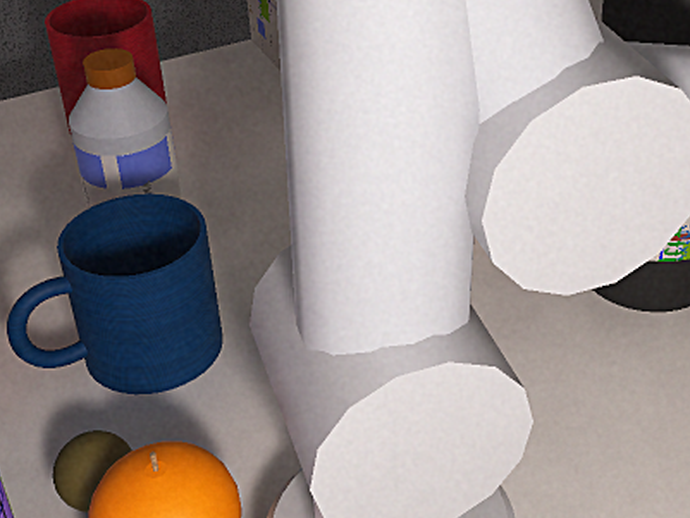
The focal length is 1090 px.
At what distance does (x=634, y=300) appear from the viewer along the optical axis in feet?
2.171

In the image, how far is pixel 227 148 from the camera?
0.840 meters

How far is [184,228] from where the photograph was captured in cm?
64.9

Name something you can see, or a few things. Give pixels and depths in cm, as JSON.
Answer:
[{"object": "mug", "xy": [131, 314], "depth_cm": 59.8}, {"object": "bottle", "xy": [121, 133], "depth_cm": 68.8}]

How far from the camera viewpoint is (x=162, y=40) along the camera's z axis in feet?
4.044
